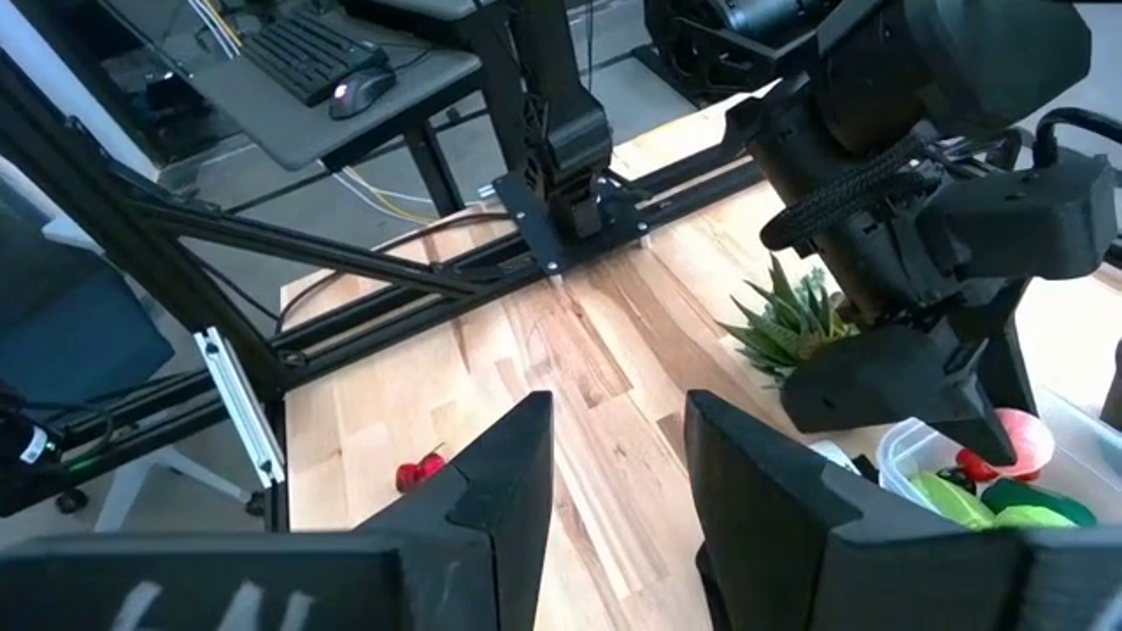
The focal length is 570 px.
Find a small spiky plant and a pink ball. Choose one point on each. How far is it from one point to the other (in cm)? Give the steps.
Small spiky plant: at (789, 332), depth ≈ 38.7 cm
Pink ball: at (1029, 435), depth ≈ 31.5 cm
Offset across the image ≈ 12.2 cm
Depth offset = 38.7 − 31.5 = 7.2 cm
Distance = √(offset across the image² + depth offset²) = √(12.2² + 7.2²) = 14.2 cm
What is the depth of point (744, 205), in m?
0.64
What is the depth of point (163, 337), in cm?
127.9
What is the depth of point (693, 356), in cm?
51.1
